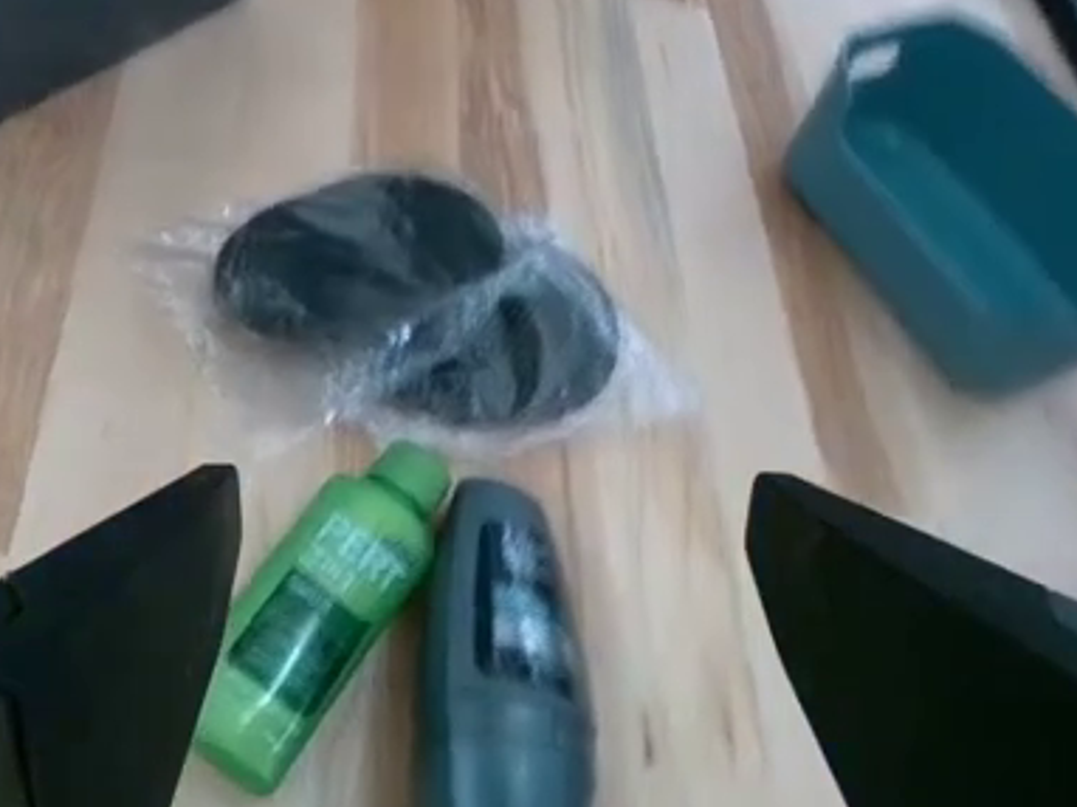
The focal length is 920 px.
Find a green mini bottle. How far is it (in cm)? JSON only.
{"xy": [325, 596], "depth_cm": 23.5}
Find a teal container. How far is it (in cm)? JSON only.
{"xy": [1033, 249], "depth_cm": 39.7}
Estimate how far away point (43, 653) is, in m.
0.063
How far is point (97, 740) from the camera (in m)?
0.071
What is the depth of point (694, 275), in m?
0.361
